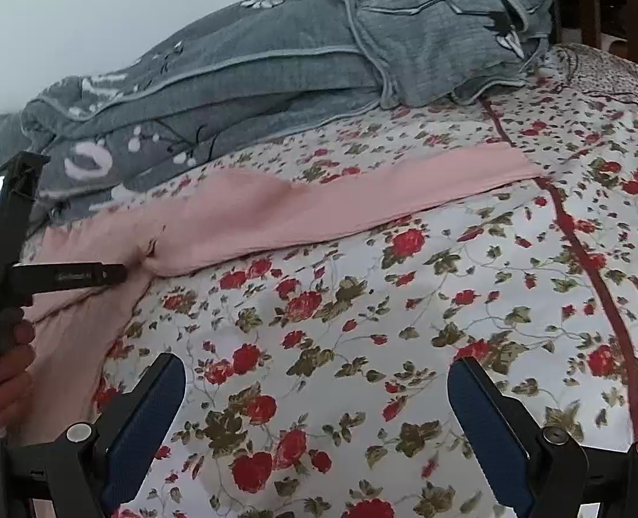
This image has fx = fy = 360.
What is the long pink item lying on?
On a white sheet with red roses
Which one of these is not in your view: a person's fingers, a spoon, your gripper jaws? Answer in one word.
Spoon
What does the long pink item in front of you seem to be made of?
It seems to be made of soft, thin fabric.
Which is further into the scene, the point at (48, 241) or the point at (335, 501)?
I think the point at (48, 241).
